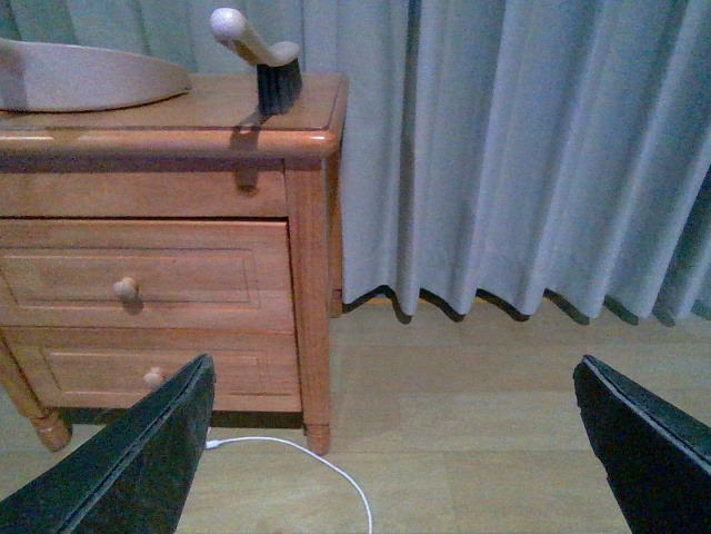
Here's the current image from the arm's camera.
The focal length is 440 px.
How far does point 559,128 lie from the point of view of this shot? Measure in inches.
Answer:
Estimated at 30.7 inches.
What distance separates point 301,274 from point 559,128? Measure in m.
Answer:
Straight line: 0.573 metres.
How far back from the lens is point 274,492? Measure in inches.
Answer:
Maybe 25.9 inches.
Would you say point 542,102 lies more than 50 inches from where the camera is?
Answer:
No
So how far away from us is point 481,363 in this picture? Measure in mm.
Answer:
Estimated at 948 millimetres.
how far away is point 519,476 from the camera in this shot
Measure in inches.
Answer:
Depth: 27.9 inches.
